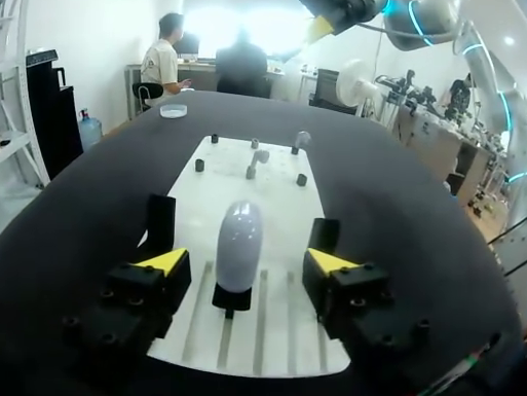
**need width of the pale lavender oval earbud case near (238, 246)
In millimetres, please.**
22 mm

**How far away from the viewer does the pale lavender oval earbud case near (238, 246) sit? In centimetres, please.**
10.2 cm

